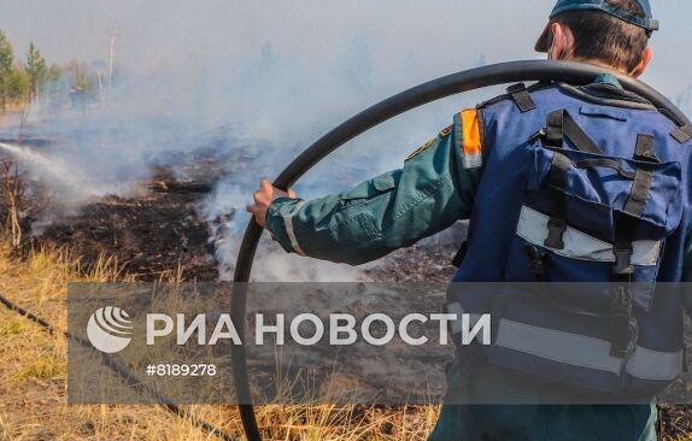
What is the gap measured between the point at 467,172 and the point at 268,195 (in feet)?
1.99

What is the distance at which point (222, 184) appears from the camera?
9.16 metres

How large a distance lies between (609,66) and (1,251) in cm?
691

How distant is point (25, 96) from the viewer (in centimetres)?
3349

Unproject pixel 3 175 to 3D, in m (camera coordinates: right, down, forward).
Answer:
(-5.37, -0.71, 10.01)

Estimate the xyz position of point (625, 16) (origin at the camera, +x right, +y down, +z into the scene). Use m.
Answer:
(0.72, -0.53, 1.66)

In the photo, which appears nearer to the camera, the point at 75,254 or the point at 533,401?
the point at 533,401

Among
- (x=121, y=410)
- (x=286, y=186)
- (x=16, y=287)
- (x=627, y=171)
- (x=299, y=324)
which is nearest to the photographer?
(x=627, y=171)

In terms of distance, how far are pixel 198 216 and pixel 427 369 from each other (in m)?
4.44

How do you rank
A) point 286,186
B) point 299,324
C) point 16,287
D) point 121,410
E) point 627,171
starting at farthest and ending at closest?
point 16,287 > point 299,324 > point 121,410 > point 286,186 > point 627,171

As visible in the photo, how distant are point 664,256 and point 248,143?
10.6 m

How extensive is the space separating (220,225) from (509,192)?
20.1 ft

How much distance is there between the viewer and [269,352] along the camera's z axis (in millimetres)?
4376

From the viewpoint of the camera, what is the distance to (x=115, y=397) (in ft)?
12.6

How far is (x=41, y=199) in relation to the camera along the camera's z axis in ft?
29.1

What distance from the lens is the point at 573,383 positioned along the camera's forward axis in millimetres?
1554

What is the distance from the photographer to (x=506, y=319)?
1.61 meters

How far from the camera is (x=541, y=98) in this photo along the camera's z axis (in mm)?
1624

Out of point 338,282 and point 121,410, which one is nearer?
point 121,410

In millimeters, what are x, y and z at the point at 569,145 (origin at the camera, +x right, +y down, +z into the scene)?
(524, -177, 1508)

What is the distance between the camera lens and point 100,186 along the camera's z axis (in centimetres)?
965

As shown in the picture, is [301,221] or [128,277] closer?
[301,221]

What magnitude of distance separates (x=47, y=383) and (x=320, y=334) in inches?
72.0
